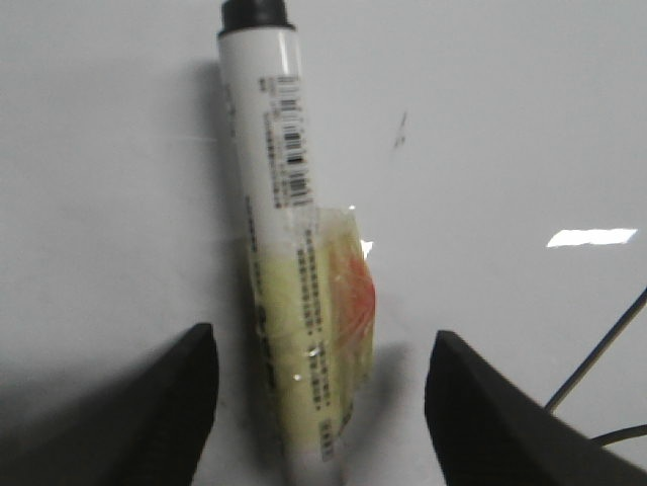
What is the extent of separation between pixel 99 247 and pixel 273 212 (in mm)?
44

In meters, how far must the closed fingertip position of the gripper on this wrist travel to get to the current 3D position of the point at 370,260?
0.03

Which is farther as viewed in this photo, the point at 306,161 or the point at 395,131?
the point at 395,131

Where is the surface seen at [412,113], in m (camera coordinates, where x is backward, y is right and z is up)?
(-0.125, 0.022, 0.027)

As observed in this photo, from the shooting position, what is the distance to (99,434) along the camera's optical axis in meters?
0.07

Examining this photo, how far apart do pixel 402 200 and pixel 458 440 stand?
0.06 m

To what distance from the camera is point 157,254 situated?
0.12m

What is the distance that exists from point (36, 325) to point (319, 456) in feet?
0.23

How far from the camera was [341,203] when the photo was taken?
4.87 inches

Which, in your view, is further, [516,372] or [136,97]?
[516,372]

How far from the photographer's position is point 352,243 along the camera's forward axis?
4.66 inches

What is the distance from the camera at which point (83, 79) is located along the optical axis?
107 millimetres

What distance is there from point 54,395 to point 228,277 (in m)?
0.05

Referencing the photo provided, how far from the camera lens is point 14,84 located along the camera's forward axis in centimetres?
10.4

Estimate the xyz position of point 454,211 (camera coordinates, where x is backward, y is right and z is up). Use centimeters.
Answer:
(-13.1, 3.4, 0.3)

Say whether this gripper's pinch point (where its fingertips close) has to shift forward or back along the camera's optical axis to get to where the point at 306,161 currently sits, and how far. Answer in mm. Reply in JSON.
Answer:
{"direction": "back", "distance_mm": 18}

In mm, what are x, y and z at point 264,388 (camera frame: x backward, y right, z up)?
(-125, -15, -41)

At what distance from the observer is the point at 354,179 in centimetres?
12.4

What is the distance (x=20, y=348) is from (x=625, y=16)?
0.17 m

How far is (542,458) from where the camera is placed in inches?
2.72

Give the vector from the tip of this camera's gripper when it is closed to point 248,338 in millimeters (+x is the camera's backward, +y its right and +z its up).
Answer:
(-6, -18, 5)

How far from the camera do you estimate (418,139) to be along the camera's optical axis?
12.6 centimetres

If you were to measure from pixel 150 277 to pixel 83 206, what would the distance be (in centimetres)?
2.1

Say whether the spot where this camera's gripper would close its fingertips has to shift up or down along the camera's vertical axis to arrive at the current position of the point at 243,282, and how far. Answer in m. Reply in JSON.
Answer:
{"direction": "up", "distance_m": 0.019}

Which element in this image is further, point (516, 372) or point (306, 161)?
point (516, 372)
